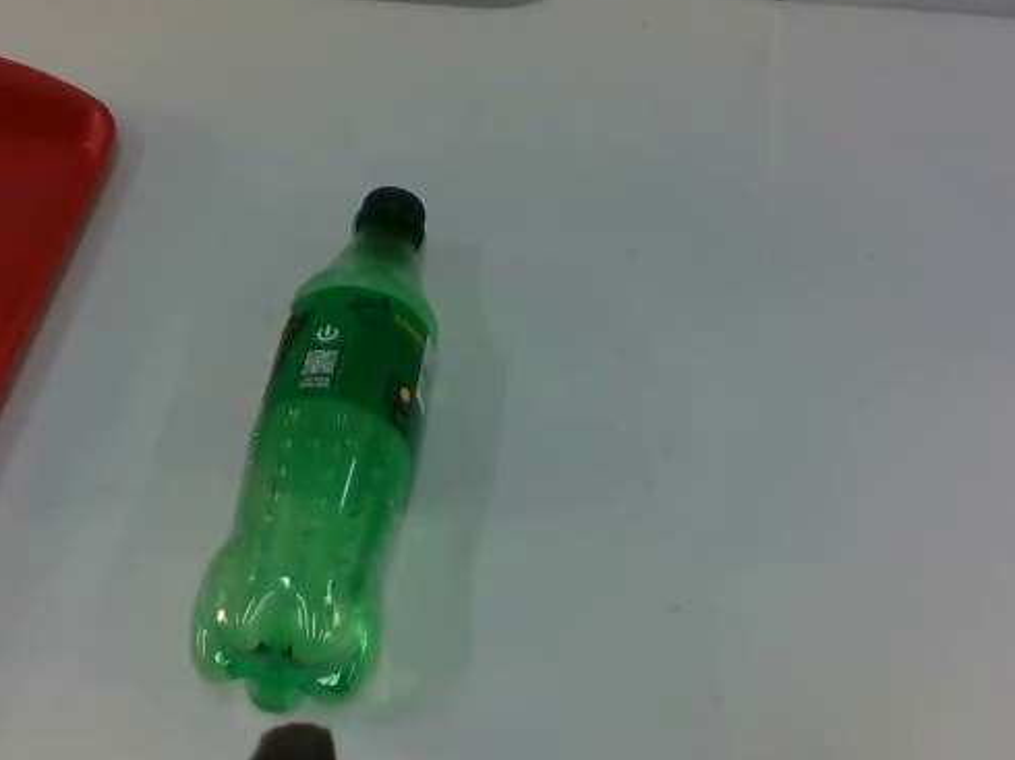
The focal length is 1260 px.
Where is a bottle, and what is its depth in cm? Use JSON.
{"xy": [284, 622], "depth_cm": 40.9}
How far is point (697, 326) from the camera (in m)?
0.556
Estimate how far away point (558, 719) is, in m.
0.433
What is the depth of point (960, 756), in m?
0.421
